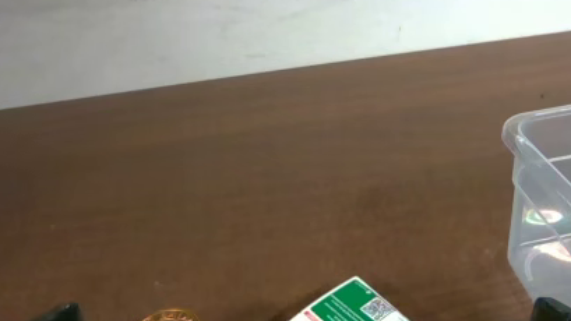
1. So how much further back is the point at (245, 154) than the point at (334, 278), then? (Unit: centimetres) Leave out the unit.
14.7
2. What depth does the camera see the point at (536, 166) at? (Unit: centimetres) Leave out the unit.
21.4
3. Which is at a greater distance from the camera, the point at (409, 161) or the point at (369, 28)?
point at (369, 28)
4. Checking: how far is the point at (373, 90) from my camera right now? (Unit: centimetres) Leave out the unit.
52.6
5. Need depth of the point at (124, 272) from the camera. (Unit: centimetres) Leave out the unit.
33.9
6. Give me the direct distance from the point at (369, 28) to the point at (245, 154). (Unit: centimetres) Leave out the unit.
25.6
